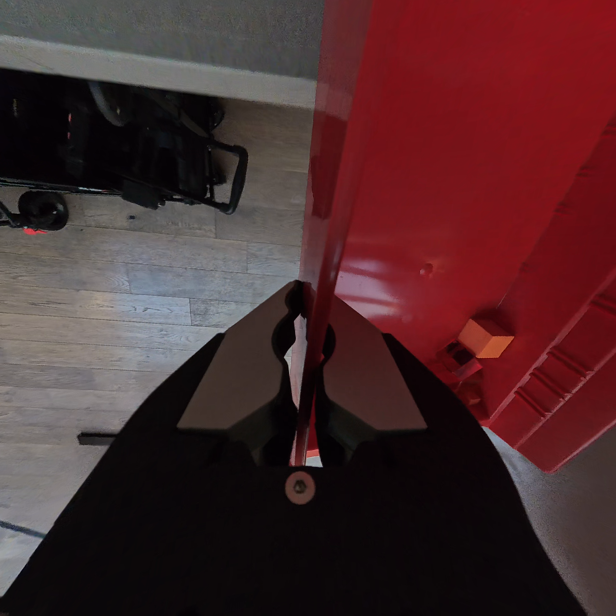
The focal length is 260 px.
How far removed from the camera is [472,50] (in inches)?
4.84

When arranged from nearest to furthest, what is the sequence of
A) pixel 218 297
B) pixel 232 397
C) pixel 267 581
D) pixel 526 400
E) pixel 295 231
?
pixel 267 581 → pixel 232 397 → pixel 526 400 → pixel 295 231 → pixel 218 297

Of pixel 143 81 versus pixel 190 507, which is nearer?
pixel 190 507

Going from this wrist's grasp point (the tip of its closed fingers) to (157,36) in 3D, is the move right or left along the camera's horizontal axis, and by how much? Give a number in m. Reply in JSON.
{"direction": "left", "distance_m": 0.110}

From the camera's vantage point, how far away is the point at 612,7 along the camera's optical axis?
123 mm

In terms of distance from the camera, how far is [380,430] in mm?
64

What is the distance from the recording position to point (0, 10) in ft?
0.595

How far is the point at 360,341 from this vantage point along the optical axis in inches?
3.61

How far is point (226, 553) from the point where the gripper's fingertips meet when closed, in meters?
0.124

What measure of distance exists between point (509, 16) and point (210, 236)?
4.276ft

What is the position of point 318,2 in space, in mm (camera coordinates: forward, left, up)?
(186, -7, 219)

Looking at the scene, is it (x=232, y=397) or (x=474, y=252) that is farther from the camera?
(x=474, y=252)

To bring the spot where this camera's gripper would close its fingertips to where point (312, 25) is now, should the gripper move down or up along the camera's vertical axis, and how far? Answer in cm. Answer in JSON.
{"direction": "up", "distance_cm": 19.4}

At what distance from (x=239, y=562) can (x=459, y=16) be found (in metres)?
0.202

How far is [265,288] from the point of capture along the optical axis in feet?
4.555

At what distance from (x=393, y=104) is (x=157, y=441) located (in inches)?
6.63

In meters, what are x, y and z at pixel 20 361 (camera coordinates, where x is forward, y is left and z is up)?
(1.497, 1.665, -0.308)

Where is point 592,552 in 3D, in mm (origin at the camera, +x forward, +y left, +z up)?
(409, -451, -387)

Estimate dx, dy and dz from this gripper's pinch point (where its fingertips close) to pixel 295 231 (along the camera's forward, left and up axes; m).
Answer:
(1.124, 0.064, 0.364)

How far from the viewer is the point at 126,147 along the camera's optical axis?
0.817 meters

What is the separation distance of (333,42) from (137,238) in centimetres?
146.8

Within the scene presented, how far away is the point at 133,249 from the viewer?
50.24 inches

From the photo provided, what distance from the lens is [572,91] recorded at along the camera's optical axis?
0.465 ft

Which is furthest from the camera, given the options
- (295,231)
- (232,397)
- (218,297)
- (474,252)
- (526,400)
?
(218,297)

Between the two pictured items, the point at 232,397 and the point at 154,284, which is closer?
the point at 232,397

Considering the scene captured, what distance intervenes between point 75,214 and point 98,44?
139.2 cm

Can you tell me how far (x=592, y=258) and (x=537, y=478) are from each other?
1.443 ft
